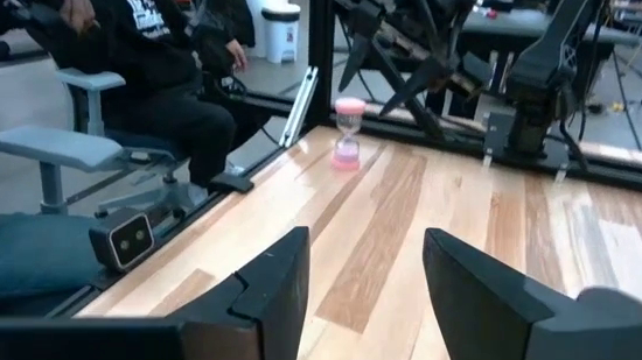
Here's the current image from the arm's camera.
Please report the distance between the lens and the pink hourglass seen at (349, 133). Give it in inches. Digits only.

22

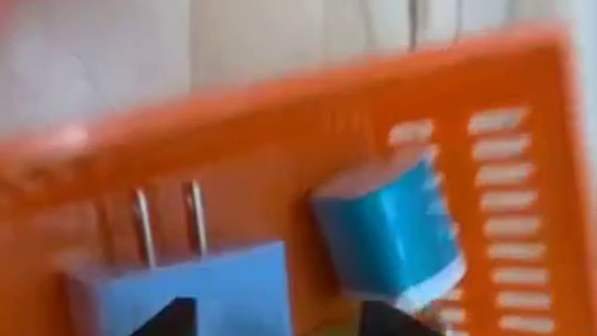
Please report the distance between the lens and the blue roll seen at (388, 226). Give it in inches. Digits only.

6

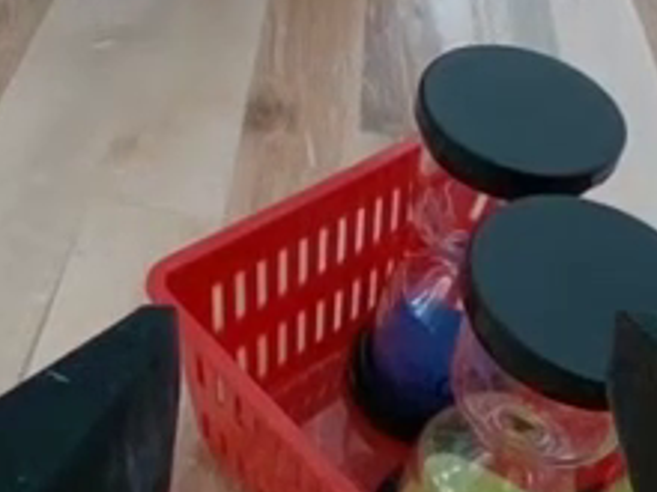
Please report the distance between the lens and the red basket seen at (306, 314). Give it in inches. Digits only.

11

